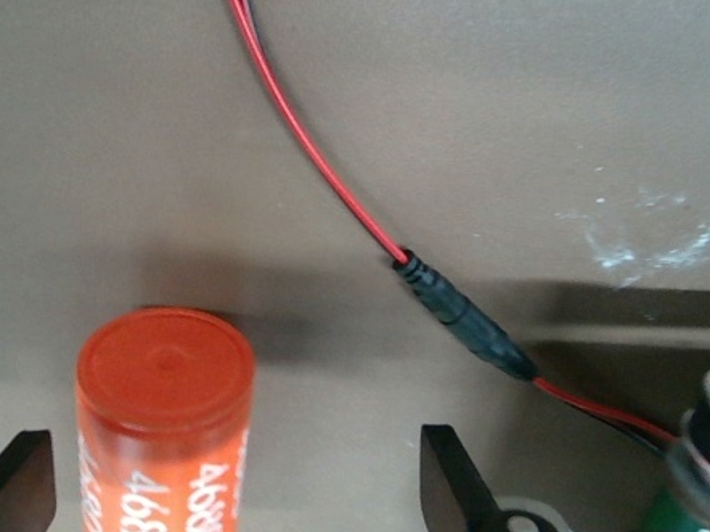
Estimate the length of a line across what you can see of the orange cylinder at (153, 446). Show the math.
True span ≈ 4.3 cm
Edges: (79, 446), (246, 446)
Span in the image = 246 − 79 = 167 px
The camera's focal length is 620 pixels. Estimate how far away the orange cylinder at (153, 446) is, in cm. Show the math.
Depth = focal length × true span / span in the image = 620 × 4.3 / 167 = 16.0 cm
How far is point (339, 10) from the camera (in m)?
0.143
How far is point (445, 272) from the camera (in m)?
0.178
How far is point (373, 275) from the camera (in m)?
0.178
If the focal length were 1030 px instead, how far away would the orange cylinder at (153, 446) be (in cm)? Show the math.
Depth = focal length × true span / span in the image = 1030 × 4.3 / 167 = 26.5 cm
